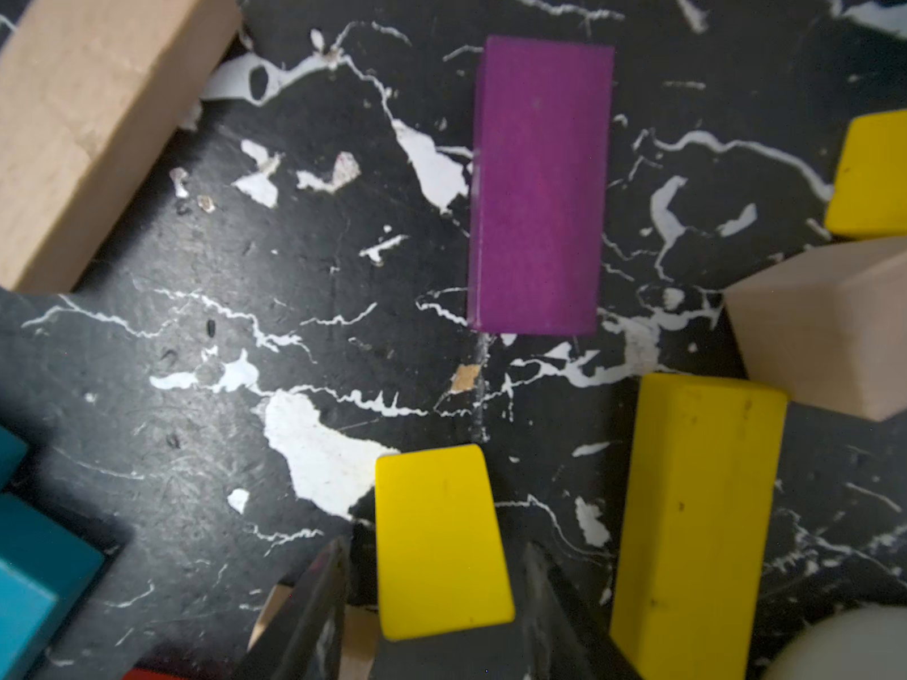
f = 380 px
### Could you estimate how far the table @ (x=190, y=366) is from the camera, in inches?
3.8

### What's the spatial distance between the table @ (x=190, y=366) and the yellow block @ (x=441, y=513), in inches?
2.8

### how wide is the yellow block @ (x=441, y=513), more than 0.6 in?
Yes.

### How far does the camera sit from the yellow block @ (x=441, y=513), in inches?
3.4

